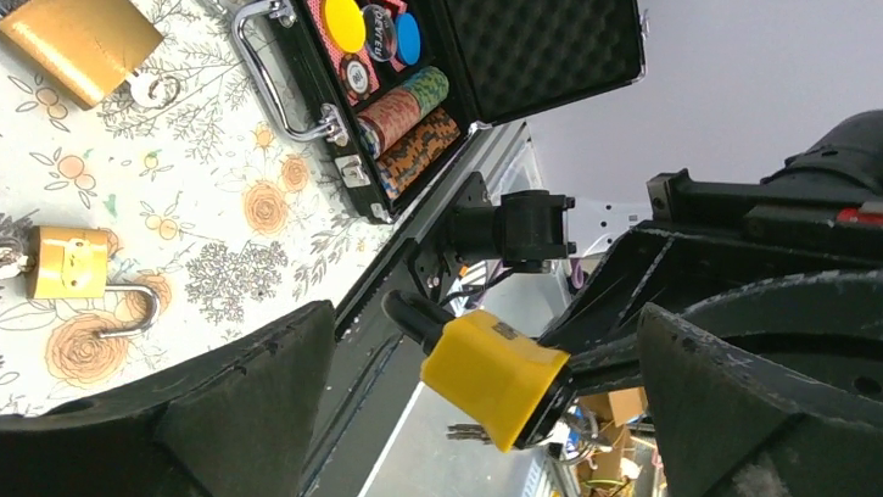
Scanning the photo bottom row first and moving up, which gets encountered later, the small brass padlock at pixel (61, 262) or the large brass padlock at pixel (78, 31)?
The large brass padlock.
Someone directly in front of the camera, looking back at it, wants to face the large brass padlock at pixel (78, 31). Should they turn left or right?
Right.
Gripper's leading side when heading for the large brass padlock at pixel (78, 31), camera view: left or right?
Left.
To back away from the small brass padlock at pixel (61, 262), should the gripper move toward the left or right side of the image?
Right.
